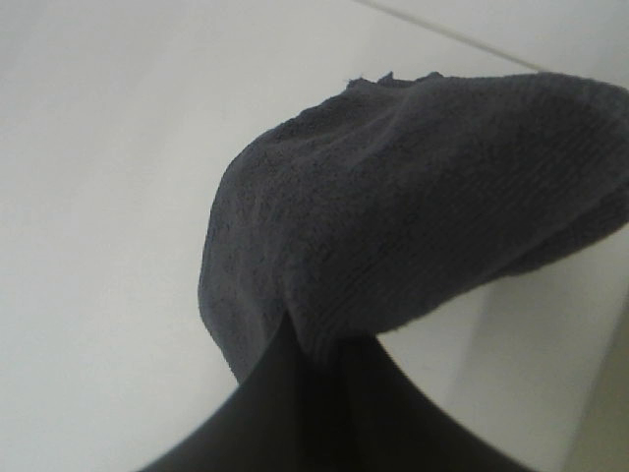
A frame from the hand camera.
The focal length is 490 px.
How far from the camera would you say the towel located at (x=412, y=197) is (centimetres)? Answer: About 9.7 centimetres
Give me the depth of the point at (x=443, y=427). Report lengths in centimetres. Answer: About 7.1 centimetres
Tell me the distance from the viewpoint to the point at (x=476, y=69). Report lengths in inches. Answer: About 15.1 inches
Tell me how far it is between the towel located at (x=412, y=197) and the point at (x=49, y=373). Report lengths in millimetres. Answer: About 350 millimetres
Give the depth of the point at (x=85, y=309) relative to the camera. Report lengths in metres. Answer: About 0.360 metres
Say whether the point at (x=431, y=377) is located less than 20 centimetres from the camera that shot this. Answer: No
